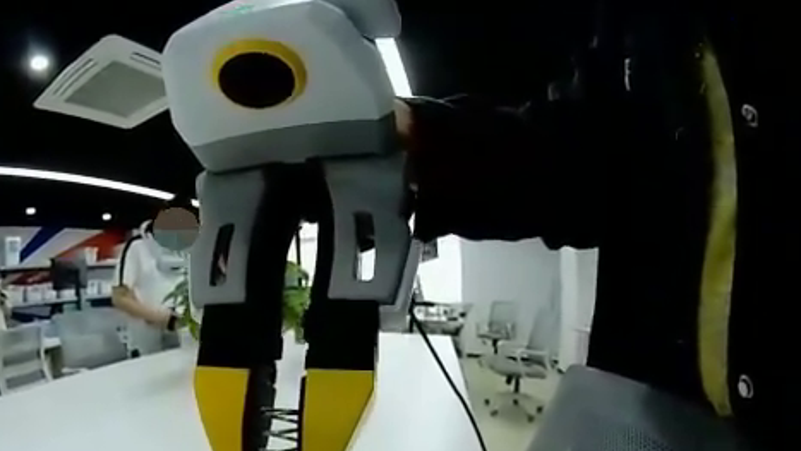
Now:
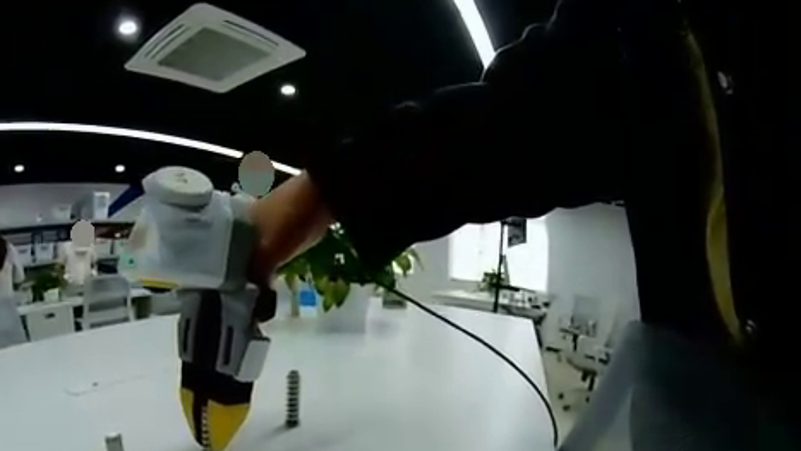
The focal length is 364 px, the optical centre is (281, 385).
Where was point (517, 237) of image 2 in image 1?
[428, 253]
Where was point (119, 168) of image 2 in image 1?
[30, 211]
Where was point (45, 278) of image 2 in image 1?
out of view
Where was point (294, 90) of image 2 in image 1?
hidden
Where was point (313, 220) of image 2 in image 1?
moved
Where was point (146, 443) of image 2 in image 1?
out of view
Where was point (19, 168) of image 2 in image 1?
out of view
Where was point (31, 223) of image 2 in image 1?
out of view
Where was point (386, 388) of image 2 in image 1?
out of view
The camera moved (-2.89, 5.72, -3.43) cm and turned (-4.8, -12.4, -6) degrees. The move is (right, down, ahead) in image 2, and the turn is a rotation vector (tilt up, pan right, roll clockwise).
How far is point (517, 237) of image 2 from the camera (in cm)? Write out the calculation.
Match in image 1: (428, 253)
Lens distortion: too large to triangulate
Depth by eye ≈ 238.2 cm
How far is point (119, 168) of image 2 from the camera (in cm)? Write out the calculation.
Match in image 1: (30, 211)
Lens distortion: too large to triangulate
Depth by eye ≈ 467.3 cm
